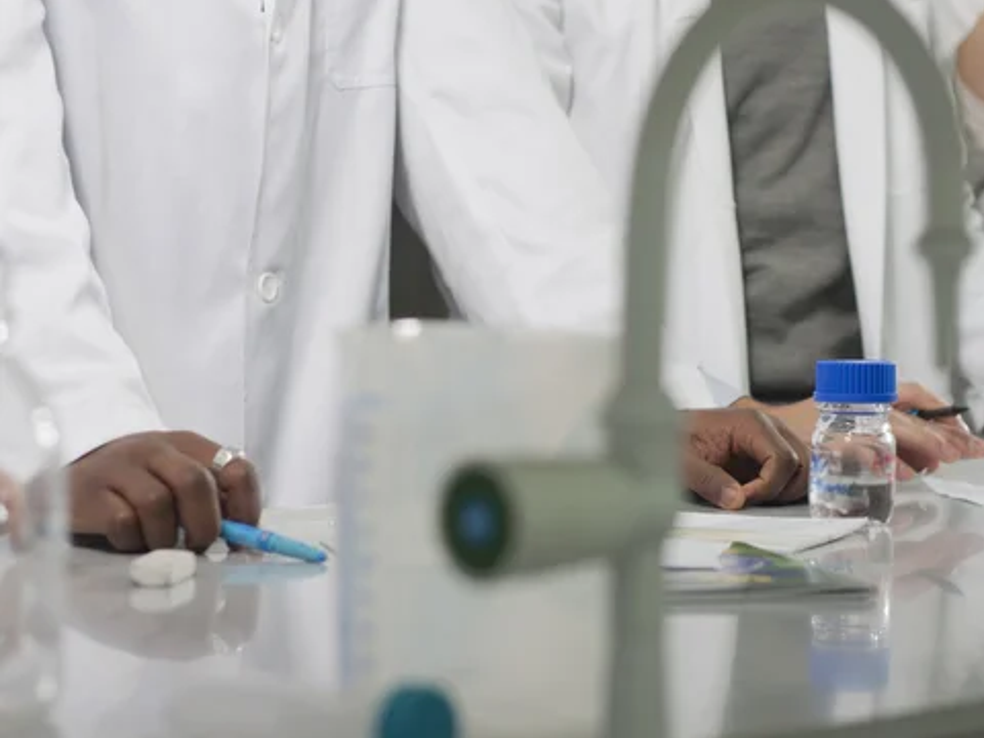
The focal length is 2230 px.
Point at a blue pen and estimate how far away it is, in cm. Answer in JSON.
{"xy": [269, 542], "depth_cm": 137.3}
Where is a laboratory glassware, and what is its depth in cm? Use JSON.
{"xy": [853, 441], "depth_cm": 156.2}
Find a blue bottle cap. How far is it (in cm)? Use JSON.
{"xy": [855, 382], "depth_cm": 146.1}
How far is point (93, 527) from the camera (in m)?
1.402
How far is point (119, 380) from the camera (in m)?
1.694
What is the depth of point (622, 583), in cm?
100.0
